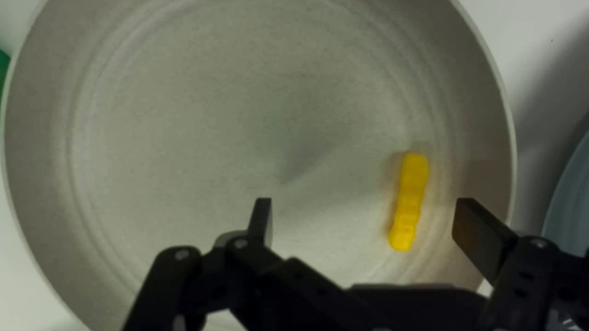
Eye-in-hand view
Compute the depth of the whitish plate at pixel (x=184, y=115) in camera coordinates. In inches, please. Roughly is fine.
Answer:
7 inches.
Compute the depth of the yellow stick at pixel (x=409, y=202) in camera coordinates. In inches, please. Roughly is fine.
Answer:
7 inches.
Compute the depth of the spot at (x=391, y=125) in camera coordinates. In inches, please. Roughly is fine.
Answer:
7 inches.
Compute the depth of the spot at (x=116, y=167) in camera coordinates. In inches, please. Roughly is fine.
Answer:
8 inches.
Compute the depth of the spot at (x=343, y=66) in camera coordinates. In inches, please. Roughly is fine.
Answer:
7 inches.
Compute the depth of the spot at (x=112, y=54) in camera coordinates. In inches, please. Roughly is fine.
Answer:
7 inches.
